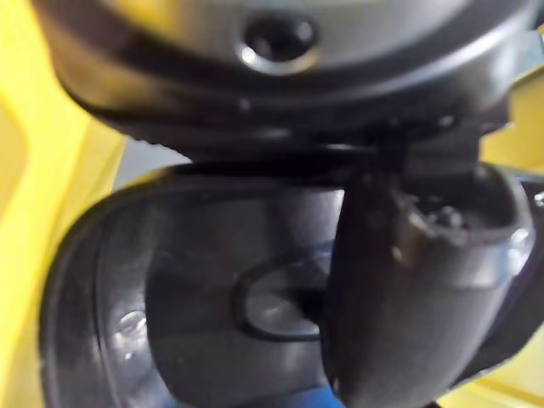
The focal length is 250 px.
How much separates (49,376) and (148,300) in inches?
1.15

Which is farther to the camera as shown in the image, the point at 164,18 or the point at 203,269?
the point at 203,269

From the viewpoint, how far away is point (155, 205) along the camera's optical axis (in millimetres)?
73

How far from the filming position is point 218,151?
0.06 meters

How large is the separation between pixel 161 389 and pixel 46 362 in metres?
0.05

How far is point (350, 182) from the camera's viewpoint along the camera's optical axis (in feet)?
0.20

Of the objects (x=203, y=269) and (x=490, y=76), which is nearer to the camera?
(x=490, y=76)

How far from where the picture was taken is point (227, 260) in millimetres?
87

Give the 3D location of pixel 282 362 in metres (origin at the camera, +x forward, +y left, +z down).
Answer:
(0.103, 0.000, 0.059)

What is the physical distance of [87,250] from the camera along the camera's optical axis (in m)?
0.07

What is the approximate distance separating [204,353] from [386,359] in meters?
0.07

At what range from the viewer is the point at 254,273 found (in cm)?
9.0

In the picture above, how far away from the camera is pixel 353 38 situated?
42 mm

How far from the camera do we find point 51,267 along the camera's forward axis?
62 millimetres

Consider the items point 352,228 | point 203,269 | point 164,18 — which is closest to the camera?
point 164,18

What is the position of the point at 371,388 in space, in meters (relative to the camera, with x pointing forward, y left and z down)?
(0.068, -0.023, 0.046)

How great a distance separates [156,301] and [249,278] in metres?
0.03

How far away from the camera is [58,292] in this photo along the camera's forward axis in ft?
0.20

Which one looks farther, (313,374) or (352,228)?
(313,374)

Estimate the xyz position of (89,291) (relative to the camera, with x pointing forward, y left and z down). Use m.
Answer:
(0.071, 0.054, 0.021)

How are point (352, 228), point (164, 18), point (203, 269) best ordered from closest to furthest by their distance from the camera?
point (164, 18), point (352, 228), point (203, 269)

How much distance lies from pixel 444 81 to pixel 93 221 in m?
0.09

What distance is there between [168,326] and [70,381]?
29 mm
